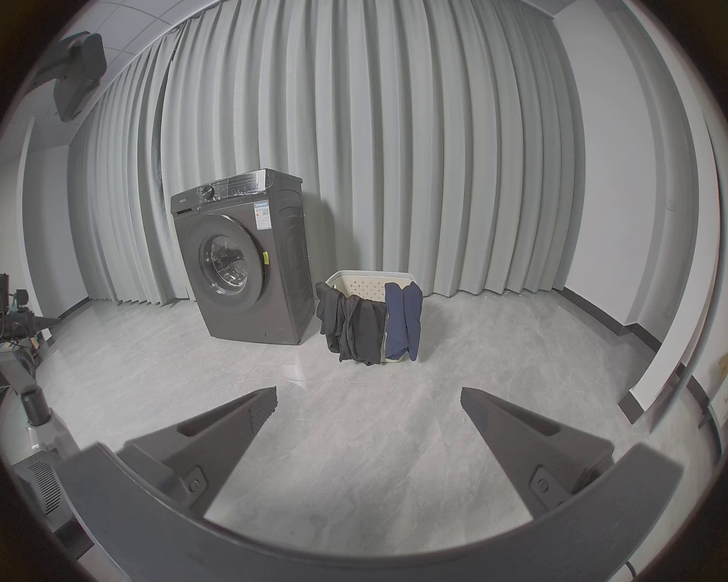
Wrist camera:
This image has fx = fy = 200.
**Question:** what is distance of the surface at column 438, row 435 to the camera
Tell me briefly.
**Answer:** I'd estimate 0.540 m.

**Question:** what is distance of the surface at column 272, row 302 to the camera
Tell me briefly.
**Answer:** I'd estimate 0.869 m.

**Question:** what is distance of the surface at column 454, row 389 to the camera
Tell me briefly.
**Answer:** I'd estimate 0.708 m.

**Question:** what is distance of the surface at column 477, row 385 to the camera
Tell me briefly.
**Answer:** I'd estimate 0.708 m.

**Question:** what is distance of the surface at column 494, row 220 to the camera
Tell me briefly.
**Answer:** I'd estimate 1.182 m.

**Question:** what is distance of the surface at column 447, row 286 to the camera
Tell me briefly.
**Answer:** I'd estimate 1.390 m.

